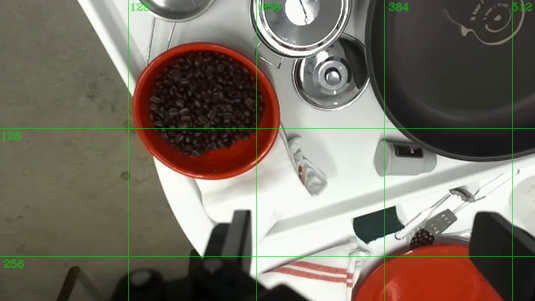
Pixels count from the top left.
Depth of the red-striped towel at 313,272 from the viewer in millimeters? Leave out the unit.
614
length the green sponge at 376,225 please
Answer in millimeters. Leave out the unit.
64
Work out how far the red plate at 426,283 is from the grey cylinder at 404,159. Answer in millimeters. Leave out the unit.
251
